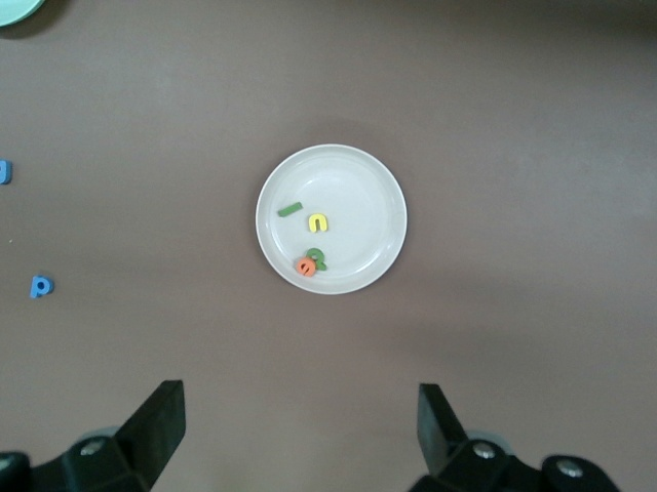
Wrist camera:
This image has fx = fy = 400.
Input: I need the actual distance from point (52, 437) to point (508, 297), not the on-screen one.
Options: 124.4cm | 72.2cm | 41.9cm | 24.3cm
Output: 72.2cm
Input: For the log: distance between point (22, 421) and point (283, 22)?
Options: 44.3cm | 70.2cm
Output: 70.2cm
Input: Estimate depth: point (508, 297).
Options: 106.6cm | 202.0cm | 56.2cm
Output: 56.2cm
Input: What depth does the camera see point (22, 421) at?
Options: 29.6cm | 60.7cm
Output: 60.7cm
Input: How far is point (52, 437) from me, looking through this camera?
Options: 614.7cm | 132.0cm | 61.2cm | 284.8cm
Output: 61.2cm
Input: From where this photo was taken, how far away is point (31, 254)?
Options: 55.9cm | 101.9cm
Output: 55.9cm
